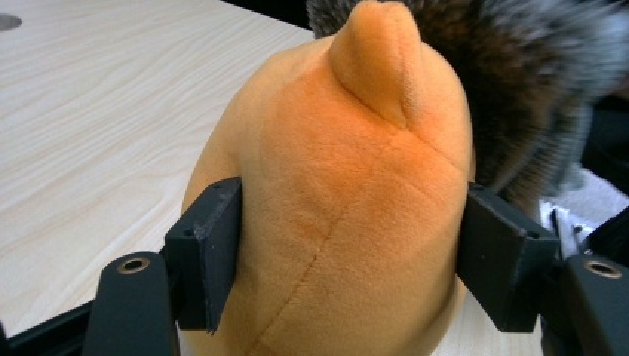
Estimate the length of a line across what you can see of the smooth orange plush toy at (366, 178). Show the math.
Physical span ≈ 8.9 cm
Edge pixels: (192, 178), (469, 178)
Apparent span = 469 - 192 = 277 px
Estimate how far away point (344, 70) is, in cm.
7.9
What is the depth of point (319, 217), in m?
0.075
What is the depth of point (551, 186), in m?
0.116
